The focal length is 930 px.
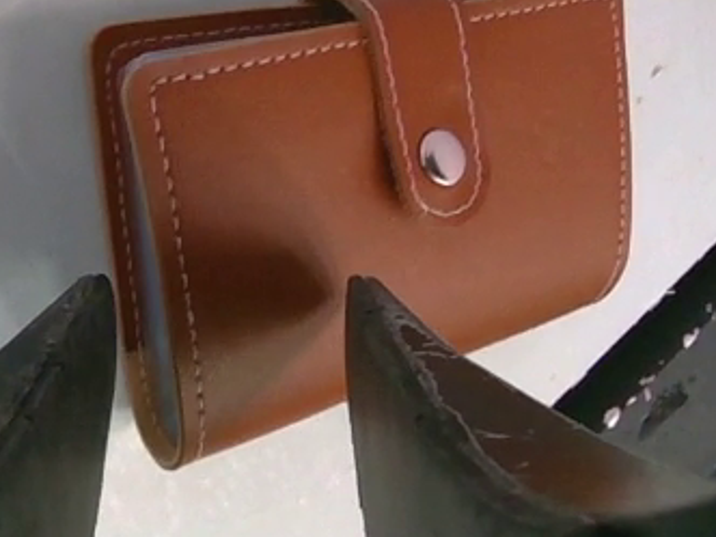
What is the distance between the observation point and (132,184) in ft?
0.45

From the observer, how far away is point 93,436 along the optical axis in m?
0.12

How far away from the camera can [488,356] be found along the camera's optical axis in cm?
22.2

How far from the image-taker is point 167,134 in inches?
5.22

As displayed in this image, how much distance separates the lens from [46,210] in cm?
15.1

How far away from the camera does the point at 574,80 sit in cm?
18.0

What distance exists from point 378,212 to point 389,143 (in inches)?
0.47

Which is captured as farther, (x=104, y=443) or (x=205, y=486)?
(x=205, y=486)

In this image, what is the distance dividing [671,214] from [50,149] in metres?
0.17

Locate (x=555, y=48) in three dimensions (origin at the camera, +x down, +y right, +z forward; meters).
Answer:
(-0.041, 0.036, 0.176)

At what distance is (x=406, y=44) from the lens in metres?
0.15

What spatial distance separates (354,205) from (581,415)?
116 mm

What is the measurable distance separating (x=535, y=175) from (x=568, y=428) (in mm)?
94

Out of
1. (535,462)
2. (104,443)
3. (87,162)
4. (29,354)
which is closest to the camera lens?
(535,462)

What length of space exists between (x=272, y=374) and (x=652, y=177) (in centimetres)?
13.2

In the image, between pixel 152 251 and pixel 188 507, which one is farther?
pixel 188 507

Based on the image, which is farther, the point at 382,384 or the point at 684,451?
the point at 684,451

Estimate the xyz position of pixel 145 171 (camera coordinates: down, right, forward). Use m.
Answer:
(-0.014, -0.031, 0.132)

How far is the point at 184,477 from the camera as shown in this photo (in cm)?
17.9

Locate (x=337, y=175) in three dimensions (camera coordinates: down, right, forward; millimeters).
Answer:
(-15, -4, 152)

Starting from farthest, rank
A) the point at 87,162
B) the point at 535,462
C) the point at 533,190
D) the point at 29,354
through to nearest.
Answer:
the point at 533,190 → the point at 87,162 → the point at 29,354 → the point at 535,462

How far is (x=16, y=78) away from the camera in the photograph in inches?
5.64

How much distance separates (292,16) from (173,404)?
0.227 feet
